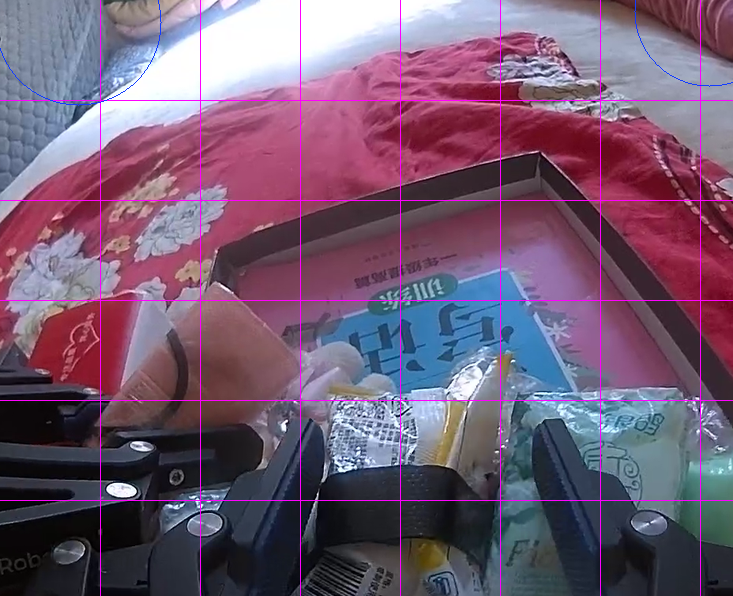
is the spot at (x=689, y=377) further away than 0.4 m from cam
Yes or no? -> No.
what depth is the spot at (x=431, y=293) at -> 0.27 m.
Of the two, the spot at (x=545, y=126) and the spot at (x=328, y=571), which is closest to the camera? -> The spot at (x=328, y=571).
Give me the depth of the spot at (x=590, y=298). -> 0.23 m.
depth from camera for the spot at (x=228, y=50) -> 1.04 m.
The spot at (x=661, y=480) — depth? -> 0.10 m.
